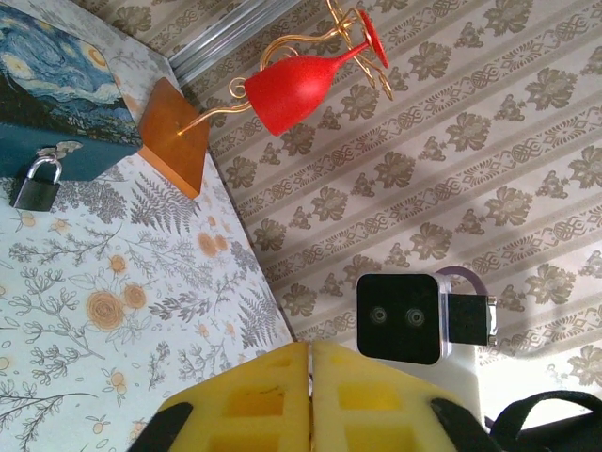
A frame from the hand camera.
Suppose you trimmed away the left half of the picture. Would most of the tiny padlock seen at (38, 185) remain?
no
Splitting the photo into two halves along a vertical line through the gripper, is the tiny padlock seen at (38, 185) found in the right or left part?
left
